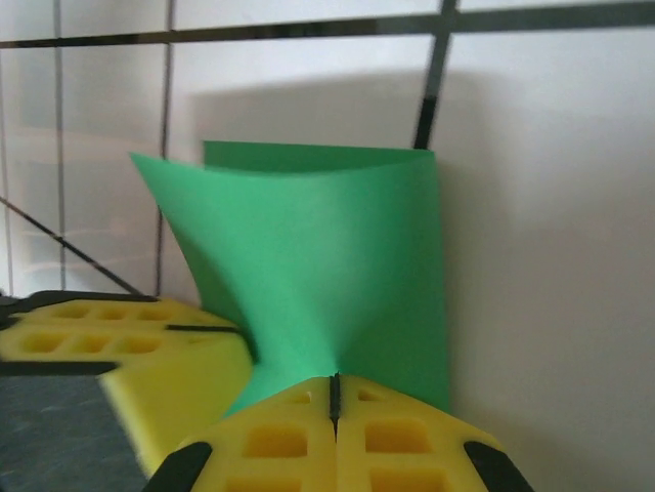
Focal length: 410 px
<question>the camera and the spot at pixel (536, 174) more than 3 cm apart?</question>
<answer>Yes</answer>
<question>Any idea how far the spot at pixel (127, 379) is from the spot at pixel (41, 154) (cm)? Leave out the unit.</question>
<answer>19.2</answer>
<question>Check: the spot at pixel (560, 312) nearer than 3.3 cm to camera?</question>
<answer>No</answer>
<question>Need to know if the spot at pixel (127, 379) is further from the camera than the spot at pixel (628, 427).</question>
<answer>Yes</answer>
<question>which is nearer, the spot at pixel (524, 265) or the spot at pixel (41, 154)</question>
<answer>spot at pixel (524, 265)</answer>
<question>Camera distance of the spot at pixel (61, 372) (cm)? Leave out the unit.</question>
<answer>9.2</answer>
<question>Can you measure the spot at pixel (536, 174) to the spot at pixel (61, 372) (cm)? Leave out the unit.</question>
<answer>10.9</answer>
